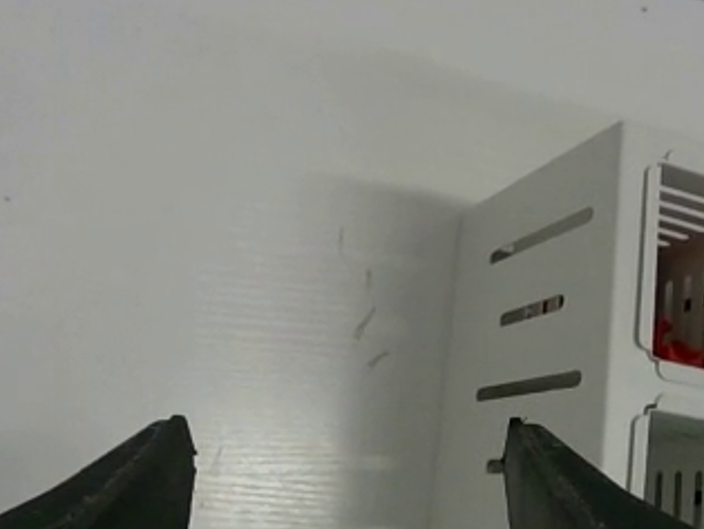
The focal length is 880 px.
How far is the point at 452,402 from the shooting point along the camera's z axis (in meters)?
0.397

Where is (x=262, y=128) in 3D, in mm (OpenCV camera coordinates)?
(-40, -62, 408)

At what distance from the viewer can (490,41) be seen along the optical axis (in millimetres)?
465

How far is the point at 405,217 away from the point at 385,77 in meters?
0.071

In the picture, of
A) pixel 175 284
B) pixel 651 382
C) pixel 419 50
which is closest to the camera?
pixel 651 382

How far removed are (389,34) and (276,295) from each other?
148mm

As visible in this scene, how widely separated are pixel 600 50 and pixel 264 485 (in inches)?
11.85

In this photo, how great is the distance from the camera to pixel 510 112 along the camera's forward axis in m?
0.460

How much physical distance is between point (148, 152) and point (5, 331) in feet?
0.317

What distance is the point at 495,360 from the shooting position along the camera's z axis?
14.51 inches

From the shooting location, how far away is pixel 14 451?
34.0cm

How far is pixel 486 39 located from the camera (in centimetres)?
46.4

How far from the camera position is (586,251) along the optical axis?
32.1 cm

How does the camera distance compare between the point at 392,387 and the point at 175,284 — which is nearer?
the point at 175,284

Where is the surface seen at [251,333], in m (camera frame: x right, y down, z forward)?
(-0.044, 0.031, 0.384)

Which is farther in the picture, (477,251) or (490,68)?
(490,68)

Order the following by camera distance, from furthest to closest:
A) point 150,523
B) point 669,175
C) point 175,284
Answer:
point 175,284 > point 669,175 > point 150,523

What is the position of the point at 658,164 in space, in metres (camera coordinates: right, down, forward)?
(0.112, -0.037, 0.320)

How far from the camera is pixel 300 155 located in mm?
412

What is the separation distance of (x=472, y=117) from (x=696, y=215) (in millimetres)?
132

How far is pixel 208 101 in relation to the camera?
1.316ft

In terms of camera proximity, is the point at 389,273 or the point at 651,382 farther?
the point at 389,273

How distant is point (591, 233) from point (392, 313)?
4.66 inches
